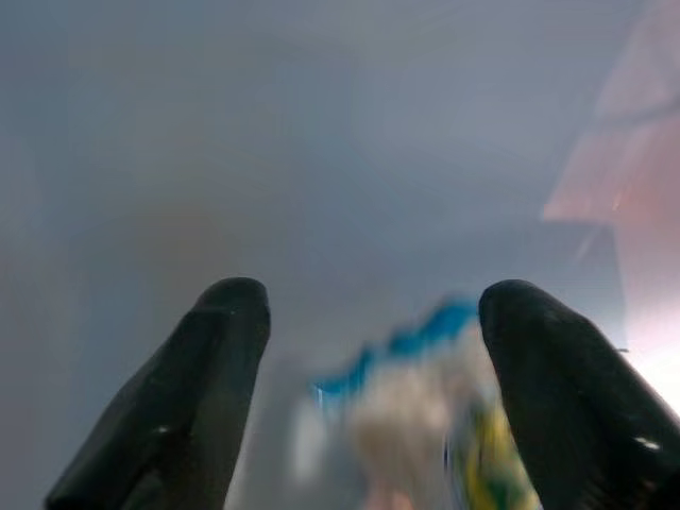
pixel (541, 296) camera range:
8.2cm
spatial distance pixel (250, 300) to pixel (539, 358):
5.4cm
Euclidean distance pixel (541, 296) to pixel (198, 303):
6.6cm
